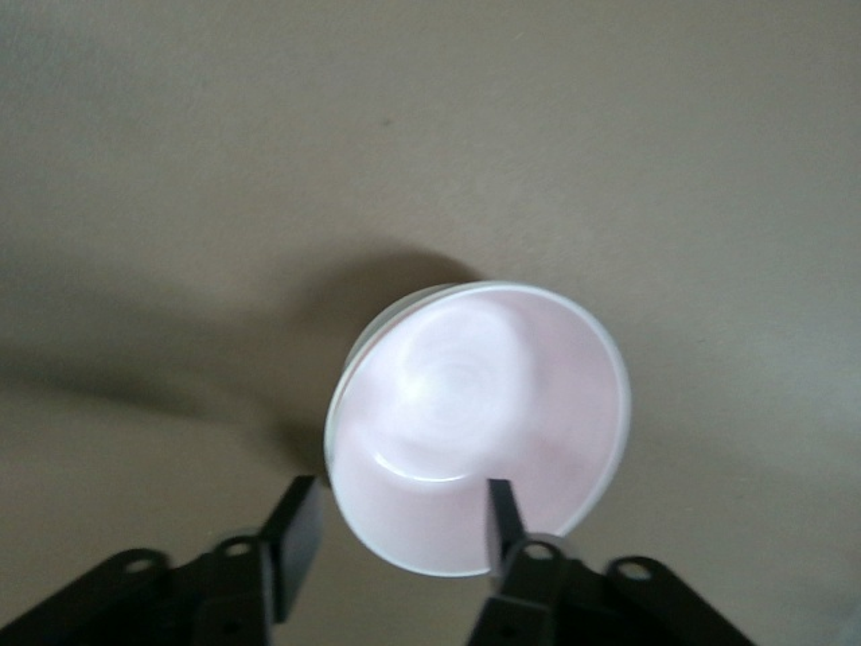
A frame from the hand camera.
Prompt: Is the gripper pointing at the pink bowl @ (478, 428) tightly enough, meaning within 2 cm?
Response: no

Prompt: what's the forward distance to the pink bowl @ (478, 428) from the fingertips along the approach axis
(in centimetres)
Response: 7.0 cm

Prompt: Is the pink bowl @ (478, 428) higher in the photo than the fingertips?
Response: yes

